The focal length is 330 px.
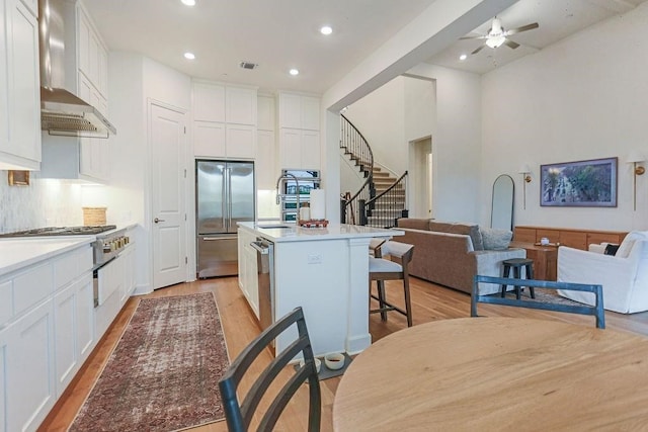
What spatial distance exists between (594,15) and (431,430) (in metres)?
6.91

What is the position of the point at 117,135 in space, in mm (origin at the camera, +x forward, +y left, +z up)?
(4277, 2698, 1061)

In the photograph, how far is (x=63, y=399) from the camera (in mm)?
2045

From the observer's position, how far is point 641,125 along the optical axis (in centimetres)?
484

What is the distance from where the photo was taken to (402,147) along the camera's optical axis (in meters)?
8.91

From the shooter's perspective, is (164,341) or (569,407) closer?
(569,407)

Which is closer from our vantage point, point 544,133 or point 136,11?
point 136,11

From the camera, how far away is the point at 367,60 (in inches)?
176

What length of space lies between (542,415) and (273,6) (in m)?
3.83

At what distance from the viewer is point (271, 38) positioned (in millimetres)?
4012

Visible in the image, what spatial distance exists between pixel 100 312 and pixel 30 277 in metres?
1.29

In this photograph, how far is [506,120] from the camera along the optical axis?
6.78 meters

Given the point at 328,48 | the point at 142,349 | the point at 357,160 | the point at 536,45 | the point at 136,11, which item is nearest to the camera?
the point at 142,349

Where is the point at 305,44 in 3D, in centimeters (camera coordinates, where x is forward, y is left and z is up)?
(414, 24, 218)

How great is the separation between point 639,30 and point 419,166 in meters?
4.26

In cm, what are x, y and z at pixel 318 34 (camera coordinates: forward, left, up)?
(392, 7, 217)

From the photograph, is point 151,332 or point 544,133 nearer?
point 151,332

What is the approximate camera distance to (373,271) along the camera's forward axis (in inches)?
112

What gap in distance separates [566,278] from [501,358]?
13.0 ft

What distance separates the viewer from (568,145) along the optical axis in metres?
5.79

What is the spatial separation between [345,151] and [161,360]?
25.1 feet

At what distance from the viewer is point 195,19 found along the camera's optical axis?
3570mm

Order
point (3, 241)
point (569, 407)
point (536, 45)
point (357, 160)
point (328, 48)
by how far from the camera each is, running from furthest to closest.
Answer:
point (357, 160)
point (536, 45)
point (328, 48)
point (3, 241)
point (569, 407)
